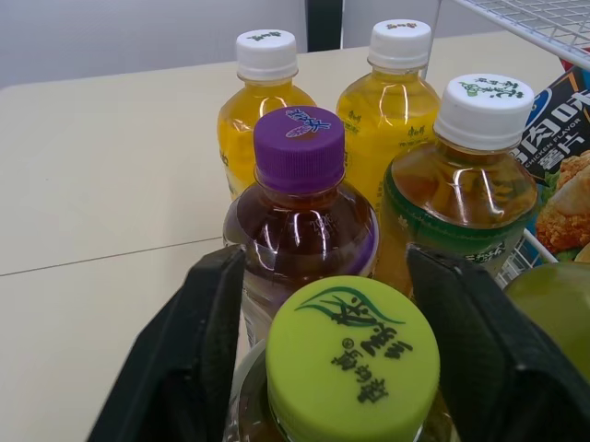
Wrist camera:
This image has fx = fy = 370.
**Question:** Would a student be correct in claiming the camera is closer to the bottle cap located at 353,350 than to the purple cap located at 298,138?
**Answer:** yes

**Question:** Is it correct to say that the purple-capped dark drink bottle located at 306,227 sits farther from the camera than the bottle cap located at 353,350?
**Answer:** yes

